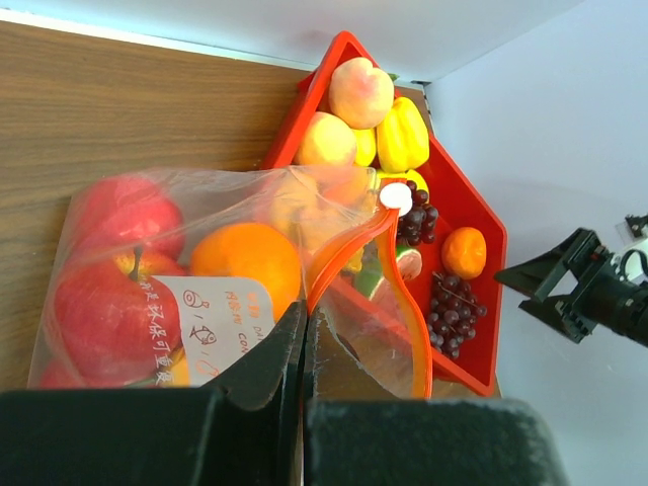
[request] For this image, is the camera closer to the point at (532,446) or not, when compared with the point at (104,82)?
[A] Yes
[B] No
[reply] [A] Yes
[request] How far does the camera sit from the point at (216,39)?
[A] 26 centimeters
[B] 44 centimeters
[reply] [B] 44 centimeters
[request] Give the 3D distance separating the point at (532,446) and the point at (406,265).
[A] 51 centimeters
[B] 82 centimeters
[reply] [A] 51 centimeters
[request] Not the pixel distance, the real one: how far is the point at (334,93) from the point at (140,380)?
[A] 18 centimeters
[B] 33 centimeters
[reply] [B] 33 centimeters
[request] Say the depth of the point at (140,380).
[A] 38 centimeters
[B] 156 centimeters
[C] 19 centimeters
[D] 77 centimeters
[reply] [C] 19 centimeters
